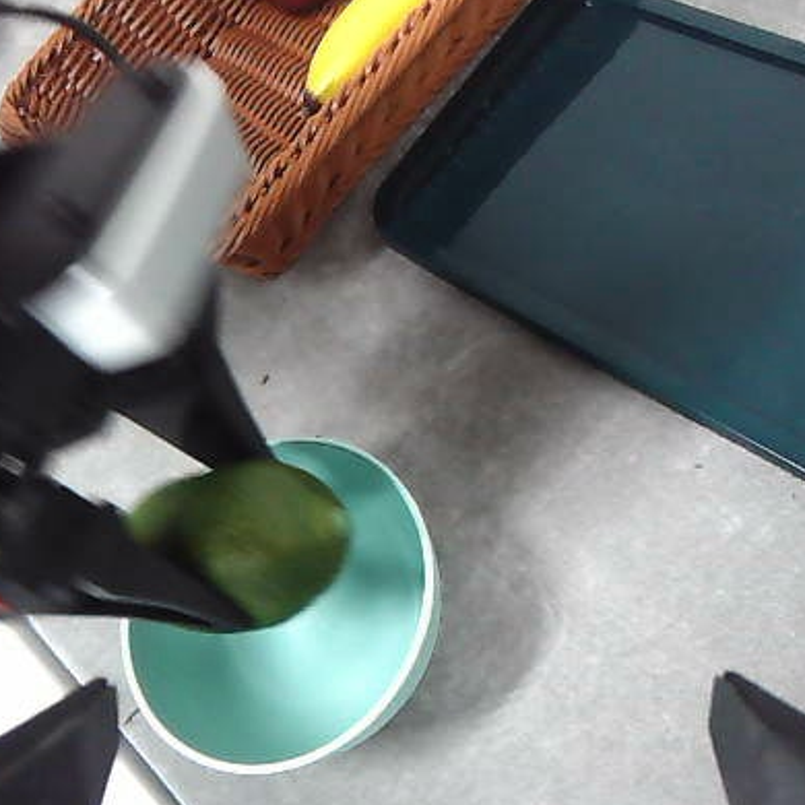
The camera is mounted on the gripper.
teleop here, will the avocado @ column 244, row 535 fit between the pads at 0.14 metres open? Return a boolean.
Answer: True
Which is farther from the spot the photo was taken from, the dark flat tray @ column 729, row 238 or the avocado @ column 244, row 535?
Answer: dark flat tray
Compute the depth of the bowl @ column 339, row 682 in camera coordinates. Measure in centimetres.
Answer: 35.6
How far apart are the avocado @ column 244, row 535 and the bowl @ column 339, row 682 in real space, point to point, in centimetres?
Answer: 10.8
